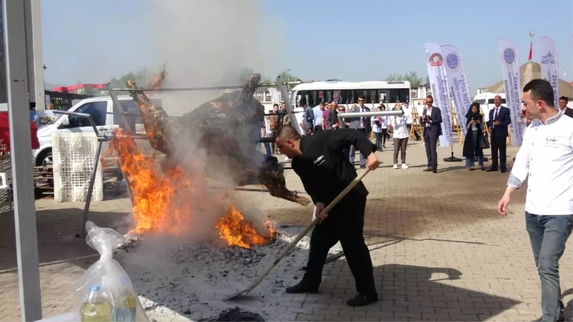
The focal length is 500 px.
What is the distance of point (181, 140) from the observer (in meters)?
5.64

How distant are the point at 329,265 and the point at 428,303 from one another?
140 centimetres

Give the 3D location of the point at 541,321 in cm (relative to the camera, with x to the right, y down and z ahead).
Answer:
(200, 126, 393)

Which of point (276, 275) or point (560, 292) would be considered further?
point (276, 275)

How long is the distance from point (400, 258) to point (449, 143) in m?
12.0

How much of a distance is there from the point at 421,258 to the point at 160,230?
3.12 meters

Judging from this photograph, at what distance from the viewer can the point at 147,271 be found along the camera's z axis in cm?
533

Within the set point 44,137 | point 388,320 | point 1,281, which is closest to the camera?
point 388,320

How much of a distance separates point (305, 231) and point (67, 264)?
2.93m

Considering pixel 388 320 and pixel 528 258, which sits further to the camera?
pixel 528 258

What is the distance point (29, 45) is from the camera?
2.37 metres

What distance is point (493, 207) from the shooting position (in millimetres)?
9102

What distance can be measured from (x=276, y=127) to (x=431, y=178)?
4514 mm

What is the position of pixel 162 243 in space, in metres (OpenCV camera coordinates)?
(-1.46, 0.97, 5.92)

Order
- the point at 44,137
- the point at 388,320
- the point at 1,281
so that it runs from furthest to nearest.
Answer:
the point at 44,137
the point at 1,281
the point at 388,320

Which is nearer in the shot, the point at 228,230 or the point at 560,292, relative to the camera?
the point at 560,292

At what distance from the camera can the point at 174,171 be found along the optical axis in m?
5.93

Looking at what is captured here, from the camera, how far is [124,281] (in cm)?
235

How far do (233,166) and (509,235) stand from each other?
3969mm

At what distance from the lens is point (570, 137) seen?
12.1 feet

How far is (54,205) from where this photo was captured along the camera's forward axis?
957 cm

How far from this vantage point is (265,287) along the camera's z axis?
16.3 ft

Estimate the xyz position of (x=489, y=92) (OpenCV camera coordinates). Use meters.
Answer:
(13.60, -4.58, 33.69)
